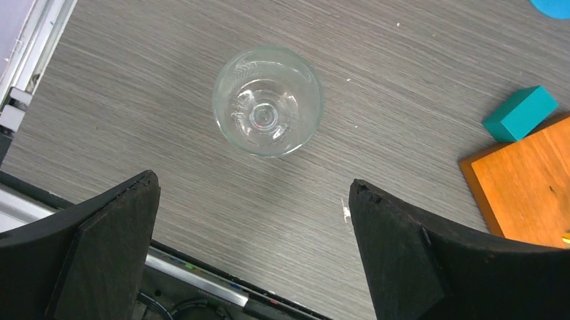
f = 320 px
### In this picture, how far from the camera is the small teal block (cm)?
27.9

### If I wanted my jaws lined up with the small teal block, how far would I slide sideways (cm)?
24.5 to the right

